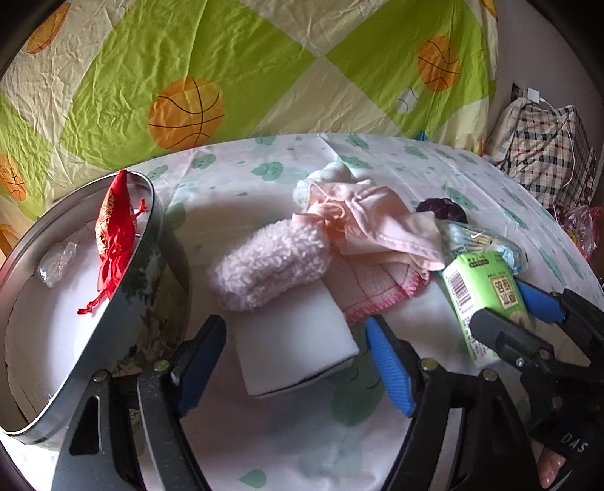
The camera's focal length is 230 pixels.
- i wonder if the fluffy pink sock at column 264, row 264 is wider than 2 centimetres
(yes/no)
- yes
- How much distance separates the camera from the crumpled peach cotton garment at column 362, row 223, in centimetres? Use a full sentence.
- The camera is separated from the crumpled peach cotton garment at column 362, row 223 by 12.7 centimetres.
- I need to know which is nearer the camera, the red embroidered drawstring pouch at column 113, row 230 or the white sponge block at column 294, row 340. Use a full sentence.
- Of the two, the red embroidered drawstring pouch at column 113, row 230 and the white sponge block at column 294, row 340, the one nearest the camera is the white sponge block.
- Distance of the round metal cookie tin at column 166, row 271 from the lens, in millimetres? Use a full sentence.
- The round metal cookie tin at column 166, row 271 lies at roughly 122 millimetres from the camera.
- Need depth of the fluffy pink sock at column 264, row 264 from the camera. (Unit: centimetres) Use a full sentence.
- The depth of the fluffy pink sock at column 264, row 264 is 10.8 centimetres.
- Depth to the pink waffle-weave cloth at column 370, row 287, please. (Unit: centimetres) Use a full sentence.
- The pink waffle-weave cloth at column 370, row 287 is at a depth of 14.6 centimetres.
